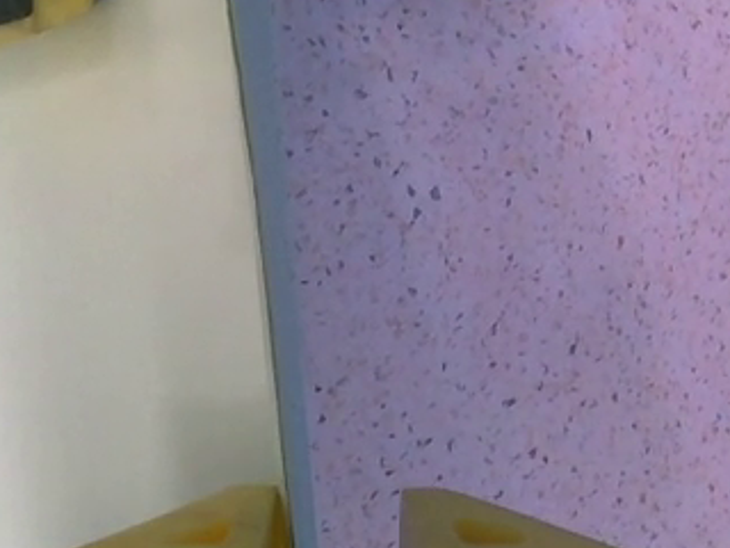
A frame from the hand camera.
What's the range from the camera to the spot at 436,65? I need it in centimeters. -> 26.1
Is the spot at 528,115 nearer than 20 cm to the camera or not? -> No.
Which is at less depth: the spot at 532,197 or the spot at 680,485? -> spot at 532,197
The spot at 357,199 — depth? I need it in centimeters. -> 24.8
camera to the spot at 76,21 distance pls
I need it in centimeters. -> 14.2
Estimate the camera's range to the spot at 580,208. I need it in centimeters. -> 30.0
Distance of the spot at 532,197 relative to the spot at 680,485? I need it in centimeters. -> 13.1
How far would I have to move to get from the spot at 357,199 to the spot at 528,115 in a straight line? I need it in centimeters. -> 7.1
